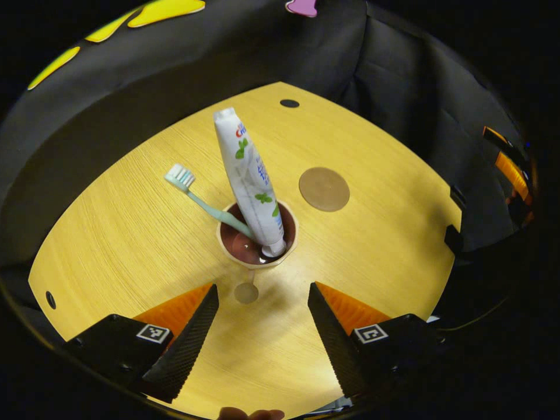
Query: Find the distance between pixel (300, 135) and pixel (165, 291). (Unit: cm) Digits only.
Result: 35.5
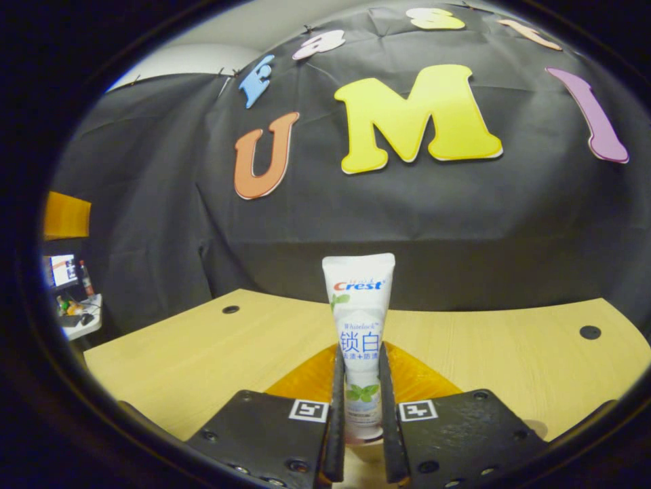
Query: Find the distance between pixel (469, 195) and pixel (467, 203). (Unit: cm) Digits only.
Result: 1.8
